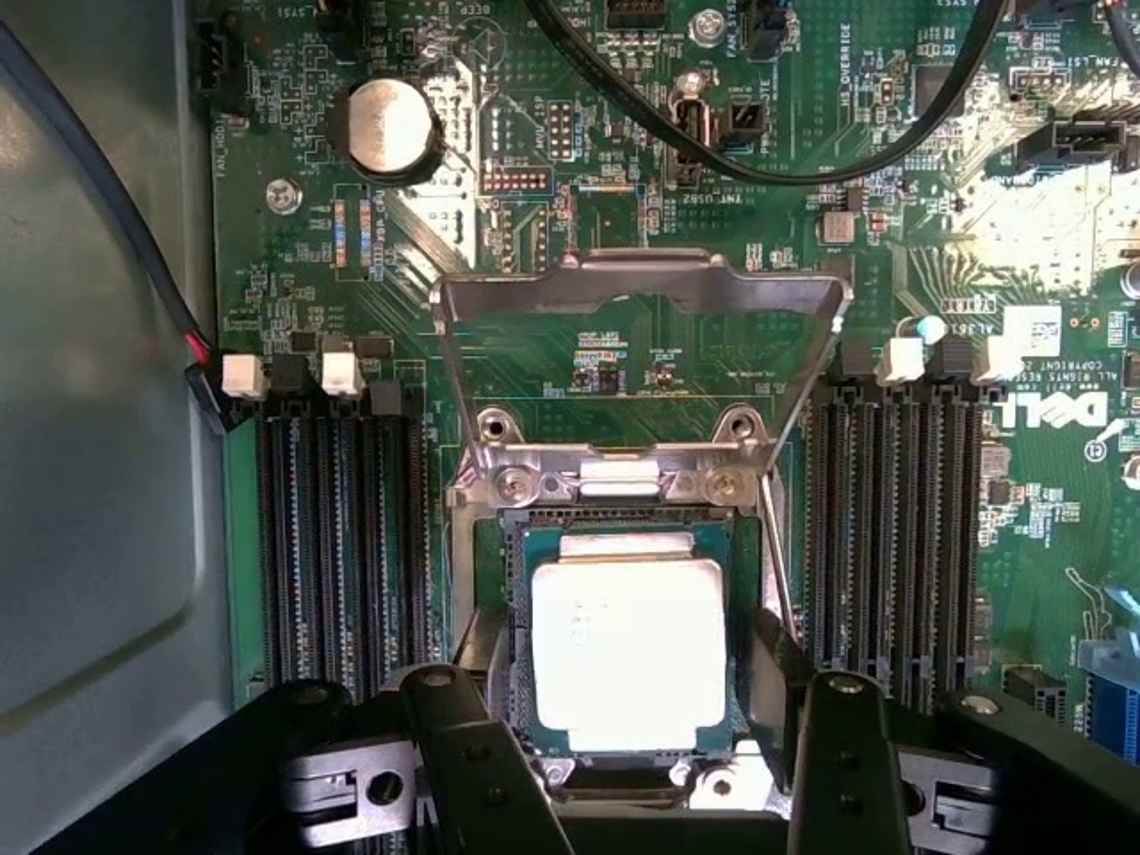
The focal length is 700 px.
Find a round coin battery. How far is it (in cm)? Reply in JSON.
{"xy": [389, 130], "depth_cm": 15.1}
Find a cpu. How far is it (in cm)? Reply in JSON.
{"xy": [627, 647], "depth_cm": 14.5}
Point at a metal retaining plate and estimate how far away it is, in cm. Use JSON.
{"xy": [640, 278], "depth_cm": 9.7}
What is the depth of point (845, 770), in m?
0.08
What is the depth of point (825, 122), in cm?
15.5
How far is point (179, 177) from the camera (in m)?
0.15
